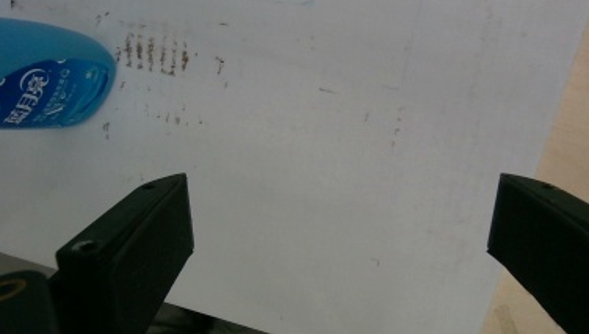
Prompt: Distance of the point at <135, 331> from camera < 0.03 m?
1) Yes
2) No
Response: 2)

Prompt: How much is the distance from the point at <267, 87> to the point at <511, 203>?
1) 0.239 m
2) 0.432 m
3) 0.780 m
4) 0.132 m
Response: 1)

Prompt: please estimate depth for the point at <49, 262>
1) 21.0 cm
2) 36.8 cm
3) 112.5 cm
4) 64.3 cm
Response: 2)

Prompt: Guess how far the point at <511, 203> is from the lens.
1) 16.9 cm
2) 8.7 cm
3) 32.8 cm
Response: 2)

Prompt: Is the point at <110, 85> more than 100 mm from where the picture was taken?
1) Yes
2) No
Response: 1)

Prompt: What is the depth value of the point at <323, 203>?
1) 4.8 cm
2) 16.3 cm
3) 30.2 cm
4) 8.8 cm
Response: 3)

